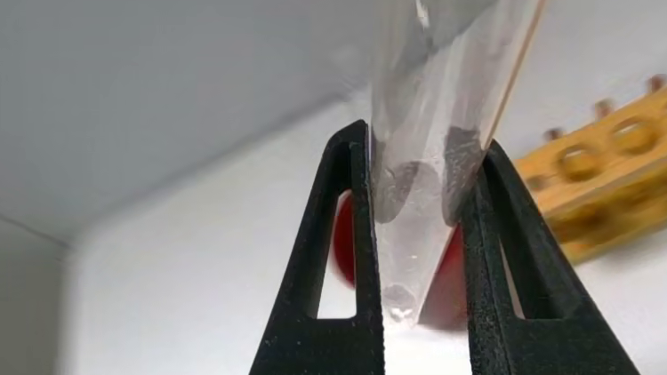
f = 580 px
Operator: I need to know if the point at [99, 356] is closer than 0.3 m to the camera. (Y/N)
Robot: N
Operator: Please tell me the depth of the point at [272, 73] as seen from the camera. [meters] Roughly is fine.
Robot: 0.48
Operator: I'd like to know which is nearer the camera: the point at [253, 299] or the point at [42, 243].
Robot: point at [253, 299]
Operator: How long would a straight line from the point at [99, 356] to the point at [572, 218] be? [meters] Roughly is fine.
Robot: 0.40
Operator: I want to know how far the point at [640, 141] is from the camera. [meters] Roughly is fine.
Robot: 0.28
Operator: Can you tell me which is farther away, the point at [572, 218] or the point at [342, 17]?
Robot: point at [342, 17]
